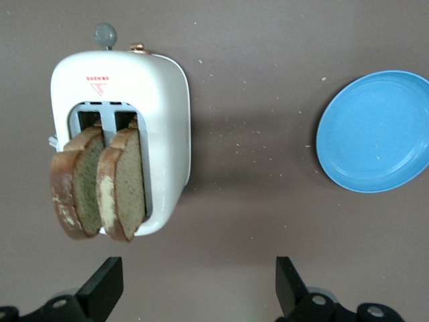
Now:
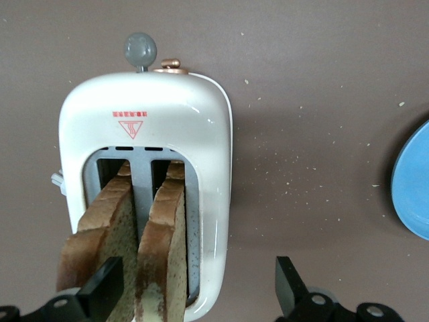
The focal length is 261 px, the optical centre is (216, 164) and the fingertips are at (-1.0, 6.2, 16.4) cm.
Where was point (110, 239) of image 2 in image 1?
[84, 158]
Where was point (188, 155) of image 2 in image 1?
[138, 107]
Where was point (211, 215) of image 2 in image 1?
[157, 150]
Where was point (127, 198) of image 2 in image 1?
[99, 138]
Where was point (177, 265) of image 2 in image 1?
[129, 178]
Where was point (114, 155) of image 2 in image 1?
[89, 109]
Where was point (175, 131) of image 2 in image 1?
[128, 90]
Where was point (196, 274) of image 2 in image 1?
[150, 196]
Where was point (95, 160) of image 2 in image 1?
[76, 112]
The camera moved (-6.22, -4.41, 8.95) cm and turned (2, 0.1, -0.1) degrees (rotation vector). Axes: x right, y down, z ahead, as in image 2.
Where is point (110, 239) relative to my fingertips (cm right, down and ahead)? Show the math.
Same point in image 1: (84, 158)
Lens distortion: small
With the camera's turn undone = (84, 158) rotated by (-2, -0.1, 0.1) degrees = (83, 167)
Disparity in y = 167 - 239 = -72 px
Pixels from centre = 167 - 164 = 3 px
Depth = (focal length × move down - pixels from centre × move ahead) / disparity = (261 × (-4.41) - 3 × 8.95) / (-72) = (-1151.01 - 26.85) / (-72) = -1177.86 / (-72) = 16.4 cm
Right of the camera = (x - centre x) × depth / focal length = (110 - 216) × 16.4 / 261 = -6.7 cm
Down from the camera = (y - centre y) × depth / focal length = (239 - 164) × 16.4 / 261 = 4.7 cm
From the fingertips = (right, down, depth) - fingertips = (-6.7, 4.7, 16.4) - (-1.0, 6.2, 16.4) = (-5.7, -1.5, 0.0) cm
Between the fingers? no
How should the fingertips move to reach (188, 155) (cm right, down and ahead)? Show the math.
Same point in image 1: (138, 107)
Lens distortion: small
With the camera's turn undone = (138, 107) rotated by (-2, -0.1, 0.1) degrees = (138, 116)
Disparity in x = 138 - 188 = -50 px
Pixels from centre = 138 - 216 = -78 px
Depth = (focal length × move right - pixels from centre × move ahead) / disparity = (261 × (-6.22) - (-78) × 8.95) / (-50) = (-1623.42 - (-698.1)) / (-50) = -925.32 / (-50) = 18.5 cm
Right of the camera = (x - centre x) × depth / focal length = (188 - 216) × 18.5 / 261 = -2.0 cm
Down from the camera = (y - centre y) × depth / focal length = (155 - 164) × 18.5 / 261 = -0.6 cm
From the fingertips = (right, down, depth) - fingertips = (-2.0, -0.6, 18.5) - (-1.0, 6.2, 16.4) = (-1.0, -6.8, 2.1) cm
Between the fingers? no
